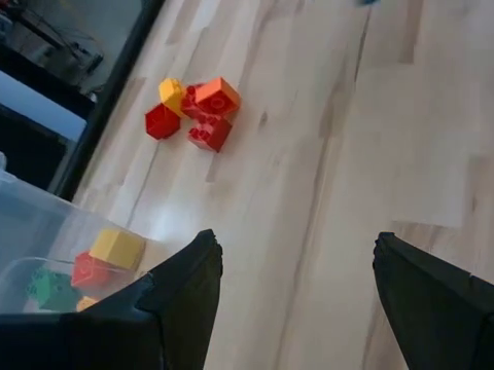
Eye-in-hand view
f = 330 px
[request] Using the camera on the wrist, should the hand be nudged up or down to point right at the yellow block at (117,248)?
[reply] Down
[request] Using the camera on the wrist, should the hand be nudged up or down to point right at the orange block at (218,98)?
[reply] Up
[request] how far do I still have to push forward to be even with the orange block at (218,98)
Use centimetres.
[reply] 24.2 cm
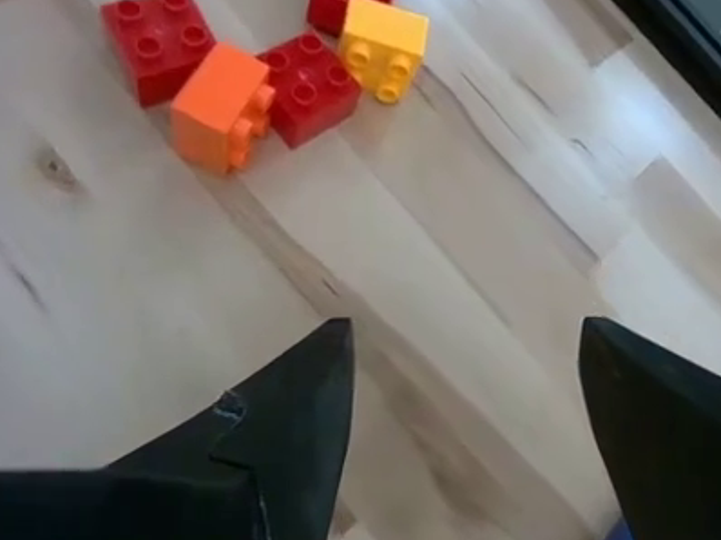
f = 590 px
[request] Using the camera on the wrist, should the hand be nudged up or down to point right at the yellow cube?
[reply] Up
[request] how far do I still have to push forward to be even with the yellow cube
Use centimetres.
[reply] 14.2 cm
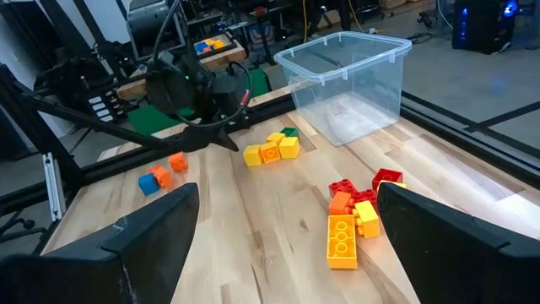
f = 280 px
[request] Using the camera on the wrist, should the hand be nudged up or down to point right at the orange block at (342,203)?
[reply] Down
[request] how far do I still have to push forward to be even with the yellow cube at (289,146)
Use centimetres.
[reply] 39.1 cm
